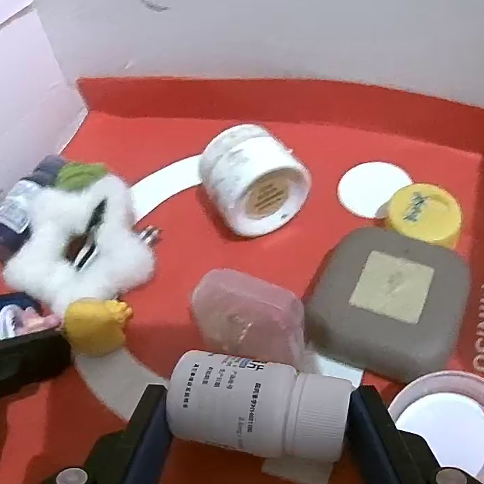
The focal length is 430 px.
[request] Which direction, right or left in the image, do you nudge the white jar at (255, 179) to move it nearer the yellow-lidded jar at (424, 214)? Return JSON.
[reply] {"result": "right"}
[request] Suppose the yellow-lidded jar at (424, 214) leans over sideways onto the white pill bottle at (241, 400). Which side of the yellow-lidded jar at (424, 214) should be propped, right or left, camera's view? Return JSON.
[reply] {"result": "left"}
[request] If I tell a helper to swap the white pill bottle at (241, 400) with the pink-rimmed lid at (455, 427), in which direction would they carry the pink-rimmed lid at (455, 427) across the image, right or left? Return JSON.
[reply] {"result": "left"}
[request] Viewed in portrait after a clockwise quarter-turn, does the pink-rimmed lid at (455, 427) lie toward the top or bottom? Return JSON.
[reply] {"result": "bottom"}
